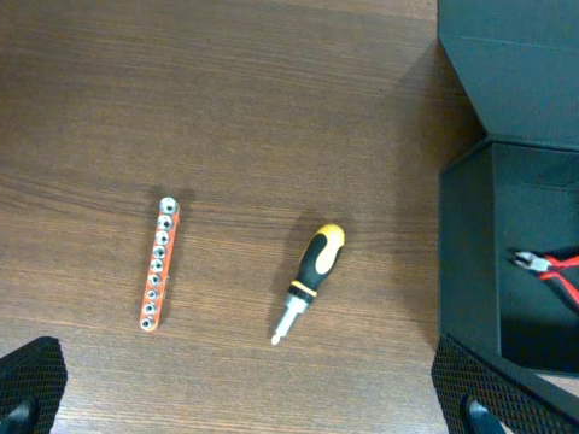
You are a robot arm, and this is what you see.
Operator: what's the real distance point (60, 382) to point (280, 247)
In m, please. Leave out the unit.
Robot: 0.291
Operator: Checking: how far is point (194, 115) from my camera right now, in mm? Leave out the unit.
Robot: 400
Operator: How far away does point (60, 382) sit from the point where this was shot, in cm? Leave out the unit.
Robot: 9.0
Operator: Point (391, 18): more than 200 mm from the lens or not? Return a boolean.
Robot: True
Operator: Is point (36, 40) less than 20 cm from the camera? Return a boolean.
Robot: False
